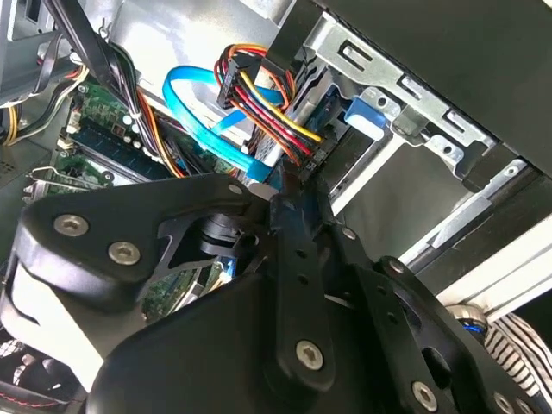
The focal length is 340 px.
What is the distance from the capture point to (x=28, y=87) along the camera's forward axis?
0.708ft

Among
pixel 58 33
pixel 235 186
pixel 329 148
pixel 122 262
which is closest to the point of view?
pixel 122 262

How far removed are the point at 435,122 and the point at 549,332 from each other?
0.596m

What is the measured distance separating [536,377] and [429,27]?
1.909 ft

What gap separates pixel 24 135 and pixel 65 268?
1.015 ft

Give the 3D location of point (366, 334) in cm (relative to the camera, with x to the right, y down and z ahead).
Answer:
(2.3, 3.2, 8.4)

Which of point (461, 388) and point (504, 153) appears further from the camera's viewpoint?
point (504, 153)

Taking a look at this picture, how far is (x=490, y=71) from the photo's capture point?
11.2 cm

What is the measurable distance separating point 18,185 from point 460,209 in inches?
13.66

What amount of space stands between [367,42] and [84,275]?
108 millimetres

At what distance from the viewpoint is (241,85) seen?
146mm

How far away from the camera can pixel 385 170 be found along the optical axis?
0.895ft

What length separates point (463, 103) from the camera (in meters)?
0.118

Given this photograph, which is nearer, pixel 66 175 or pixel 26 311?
pixel 26 311

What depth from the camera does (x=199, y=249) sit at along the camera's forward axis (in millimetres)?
110

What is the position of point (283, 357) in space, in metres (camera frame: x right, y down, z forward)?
(0.002, 0.028, 0.062)

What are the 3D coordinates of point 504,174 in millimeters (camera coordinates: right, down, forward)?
(95, -12, 139)

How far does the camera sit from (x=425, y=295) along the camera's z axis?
4.41 inches

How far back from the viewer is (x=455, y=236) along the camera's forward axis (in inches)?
6.02

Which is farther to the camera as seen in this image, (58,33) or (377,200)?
(377,200)

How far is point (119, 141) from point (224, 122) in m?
0.119

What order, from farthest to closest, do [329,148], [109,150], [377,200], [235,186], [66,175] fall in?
[66,175] → [109,150] → [377,200] → [329,148] → [235,186]

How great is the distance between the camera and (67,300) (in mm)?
68
